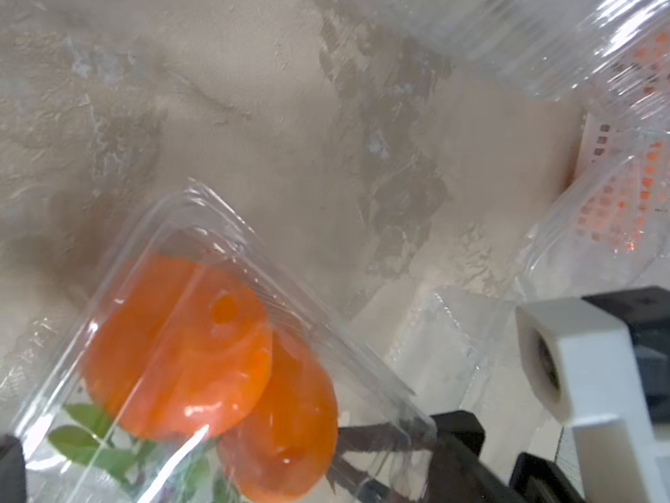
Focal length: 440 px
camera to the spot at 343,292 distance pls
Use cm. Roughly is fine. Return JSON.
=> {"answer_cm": 26}
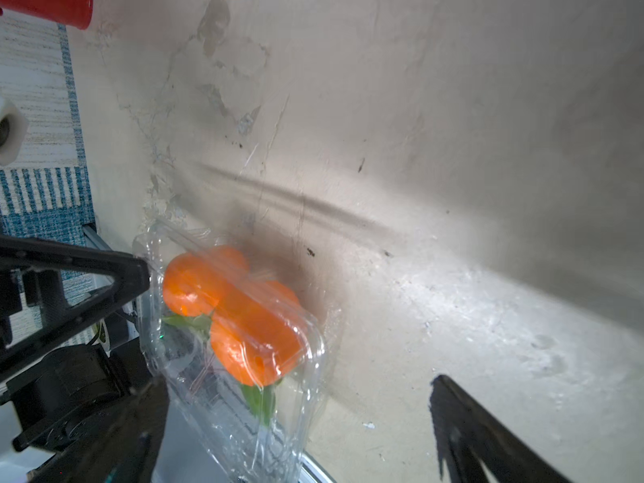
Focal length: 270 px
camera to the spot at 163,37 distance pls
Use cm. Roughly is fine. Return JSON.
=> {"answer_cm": 23}
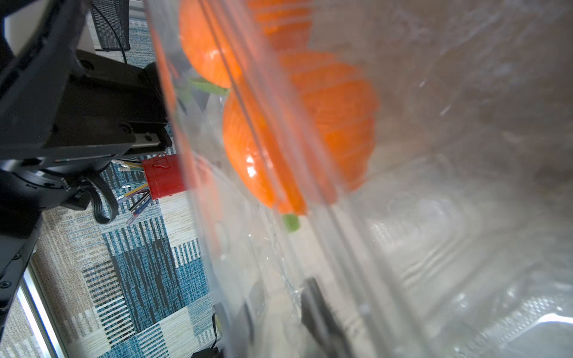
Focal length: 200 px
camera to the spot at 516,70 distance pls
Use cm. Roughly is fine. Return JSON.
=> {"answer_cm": 8}
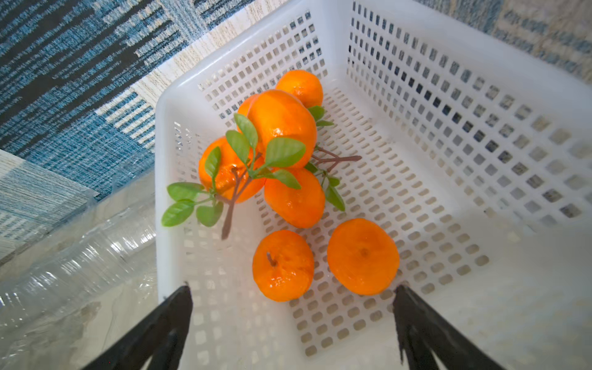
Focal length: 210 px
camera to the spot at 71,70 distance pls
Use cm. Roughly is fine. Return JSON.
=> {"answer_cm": 28}
